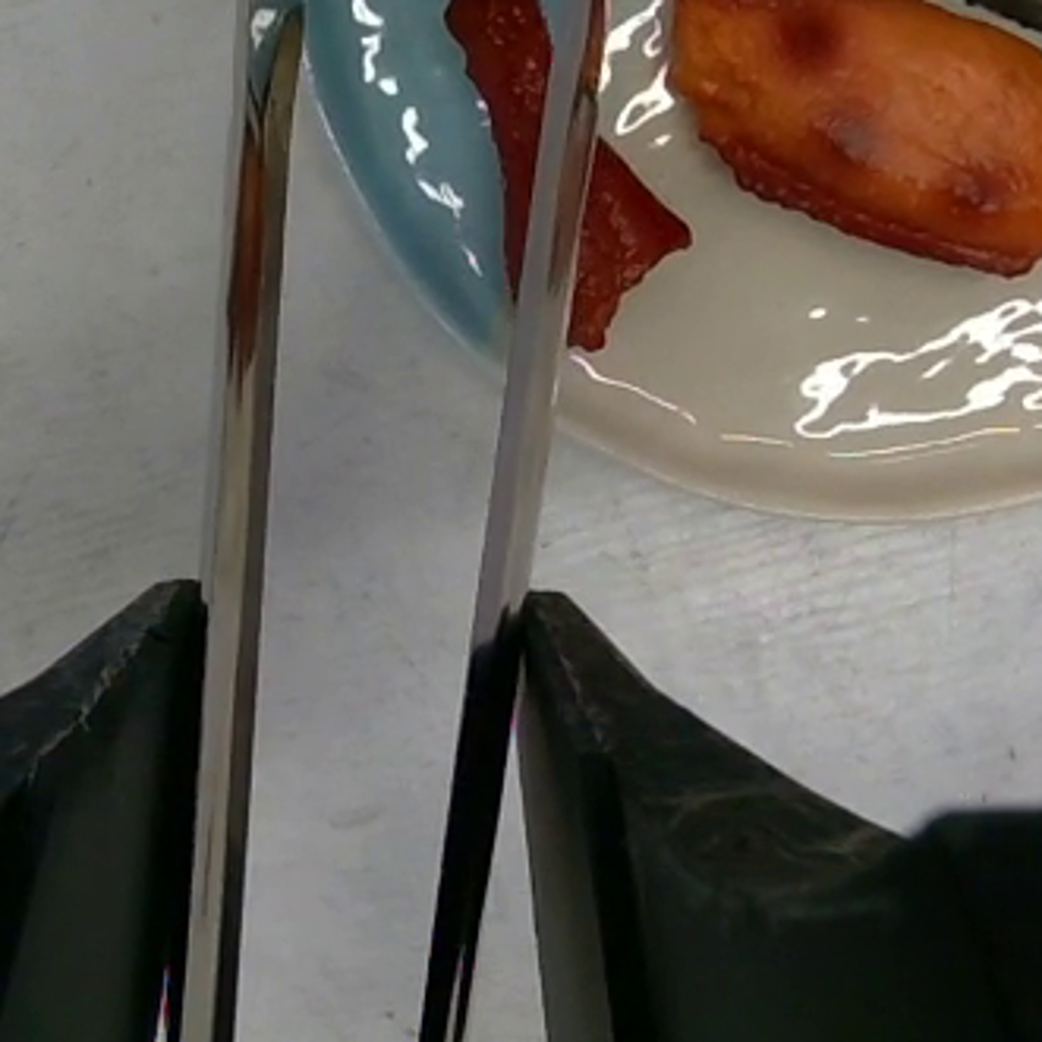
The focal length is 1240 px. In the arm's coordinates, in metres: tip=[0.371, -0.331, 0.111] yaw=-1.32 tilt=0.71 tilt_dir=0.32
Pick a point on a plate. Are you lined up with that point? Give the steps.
Plate: pixel (794, 369)
Where the gripper would land if lowered vertically: (408, 479)
Gap right in the picture: about 0.073 m
Gap up in the picture: about 0.023 m
Picture right, in the arm's axes = (cos(yaw), sin(yaw)) = (cos(-1.32), sin(-1.32)) = (0.248, -0.969)
Picture up, in the arm's axes = (-sin(yaw), cos(yaw)) = (0.969, 0.248)
Move = gap right * picture right + gap up * picture up = 0.073 * (0.248, -0.969) + 0.023 * (0.969, 0.248) = (0.040, -0.065) m
New position = tip + move = (0.371, -0.331) + (0.040, -0.065) = (0.411, -0.396) m
Distance to move = sqrt(0.040^2 + (-0.065)^2) = 0.076 m
Lined up (within 0.02 m)? 0.076 >= 0.02, so no
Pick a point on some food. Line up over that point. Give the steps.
Food: pixel (873, 111)
Where the gripper would land if lowered vertically: (408, 479)
Gap right in the picture: about 0.076 m
Gap up in the picture: about 0.066 m
Picture right, in the arm's axes = (cos(yaw), sin(yaw)) = (cos(-1.32), sin(-1.32)) = (0.248, -0.969)
Picture up, in the arm's axes = (-sin(yaw), cos(yaw)) = (0.969, 0.248)
Move = gap right * picture right + gap up * picture up = 0.076 * (0.248, -0.969) + 0.066 * (0.969, 0.248) = (0.083, -0.057) m
New position = tip + move = (0.371, -0.331) + (0.083, -0.057) = (0.454, -0.388) m
Distance to move = sqrt(0.083^2 + (-0.057)^2) = 0.101 m
Lined up before moving (within 0.02 m)? 0.101 >= 0.02, so no
